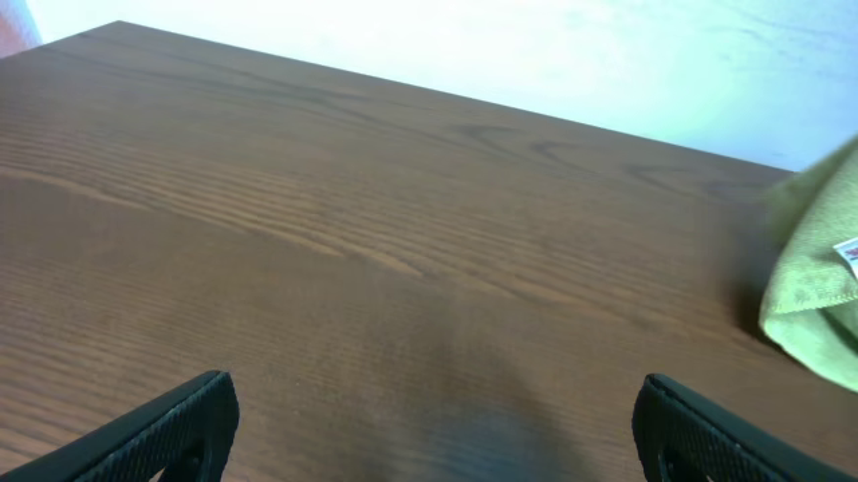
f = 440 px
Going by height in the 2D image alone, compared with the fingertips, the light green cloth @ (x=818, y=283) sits higher.
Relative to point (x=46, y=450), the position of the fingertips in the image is higher.
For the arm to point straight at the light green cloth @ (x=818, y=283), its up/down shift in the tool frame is 74 mm down.
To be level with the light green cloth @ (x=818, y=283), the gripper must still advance 168 mm.
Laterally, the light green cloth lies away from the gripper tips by 250 mm right.
